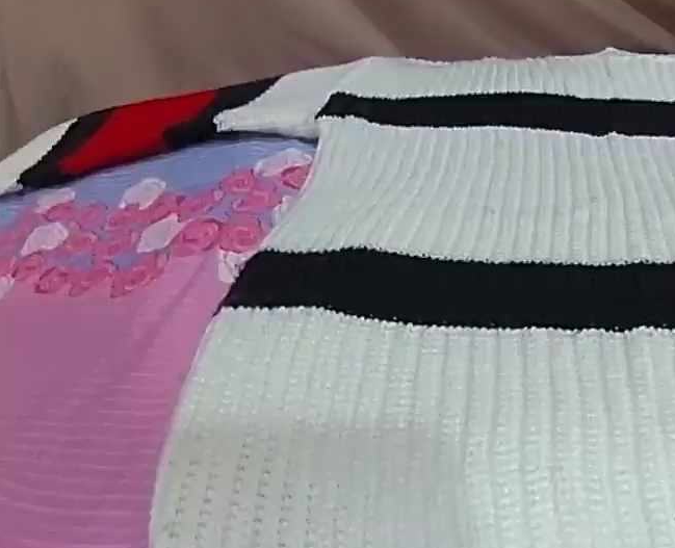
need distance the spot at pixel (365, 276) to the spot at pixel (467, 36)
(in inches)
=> around 16.0 inches
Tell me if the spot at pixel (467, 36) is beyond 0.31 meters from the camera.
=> yes
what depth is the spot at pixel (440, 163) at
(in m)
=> around 0.327 meters
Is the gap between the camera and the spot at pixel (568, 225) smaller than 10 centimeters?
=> no
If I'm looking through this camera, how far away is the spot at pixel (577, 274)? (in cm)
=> around 22.8 centimeters
